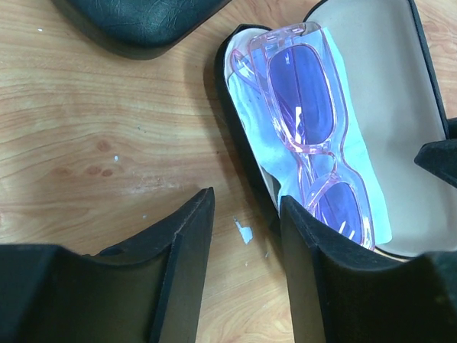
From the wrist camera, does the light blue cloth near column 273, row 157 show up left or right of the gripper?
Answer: right
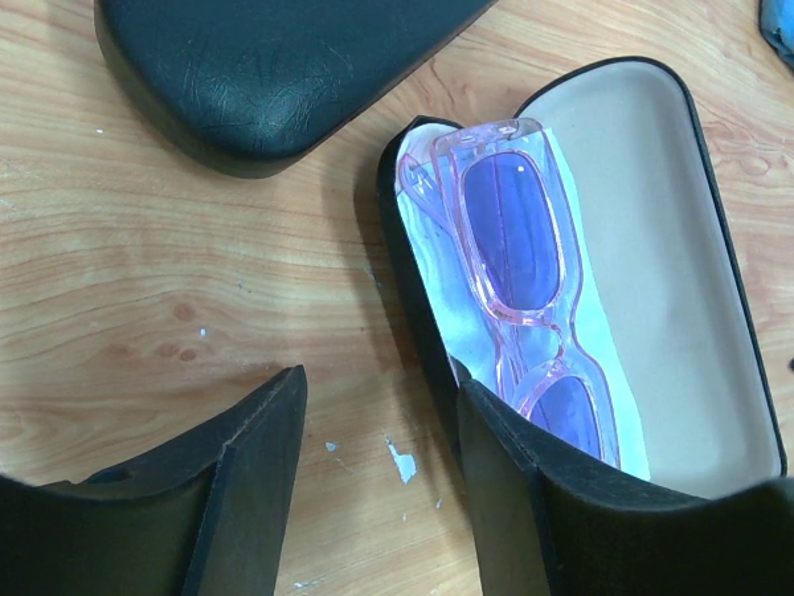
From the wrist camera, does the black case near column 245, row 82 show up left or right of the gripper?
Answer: left
